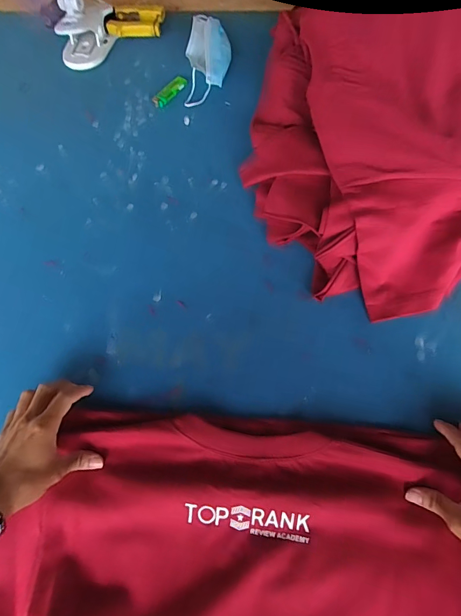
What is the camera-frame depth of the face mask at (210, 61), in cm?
69.1
